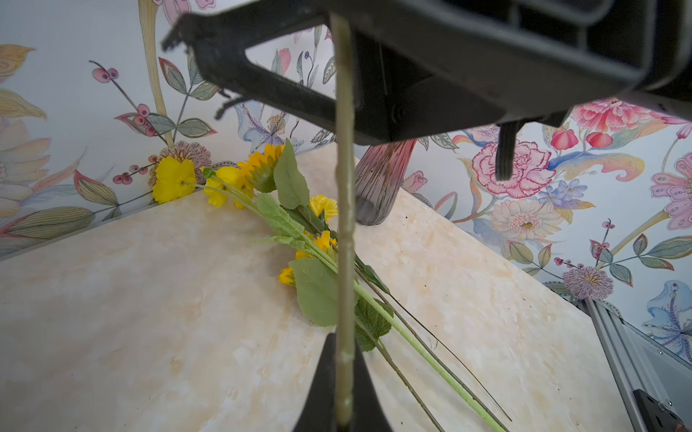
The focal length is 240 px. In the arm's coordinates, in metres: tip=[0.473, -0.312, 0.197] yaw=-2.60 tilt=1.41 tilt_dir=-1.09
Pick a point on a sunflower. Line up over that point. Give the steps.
Sunflower: at (258, 168)
Going straight down, the gripper lands: below the picture
Gap right in the picture ≈ -0.090 m
Gap up in the picture ≈ 0.256 m
Picture right, in the arm's axes = (cos(yaw), sin(yaw)) = (cos(-2.60), sin(-2.60)) = (-0.857, -0.516)
Picture up, in the arm's axes = (-sin(yaw), cos(yaw)) = (0.516, -0.857)
Move = gap right × picture right + gap up × picture up = -0.090 × (-0.857, -0.516) + 0.256 × (0.516, -0.857) = (0.209, -0.173) m
Goal = tip + move = (0.473, -0.312) + (0.209, -0.173) = (0.682, -0.485) m
Length of the move = √(0.209² + (-0.173)²) = 0.271 m
Lined up before moving (within 0.02 m)? 0.271 ≥ 0.02, so no
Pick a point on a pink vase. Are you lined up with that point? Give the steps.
Pink vase: at (380, 168)
Going straight down, the gripper lands: below the picture
Gap right in the picture ≈ 0.092 m
Gap up in the picture ≈ 0.322 m
Picture right, in the arm's axes = (cos(yaw), sin(yaw)) = (cos(-2.60), sin(-2.60)) = (-0.857, -0.516)
Picture up, in the arm's axes = (-sin(yaw), cos(yaw)) = (0.516, -0.857)
Move = gap right × picture right + gap up × picture up = 0.092 × (-0.857, -0.516) + 0.322 × (0.516, -0.857) = (0.087, -0.323) m
Goal = tip + move = (0.473, -0.312) + (0.087, -0.323) = (0.560, -0.635) m
Length of the move = √(0.087² + (-0.323)²) = 0.335 m
Lined up (within 0.02 m)? 0.335 ≥ 0.02, so no
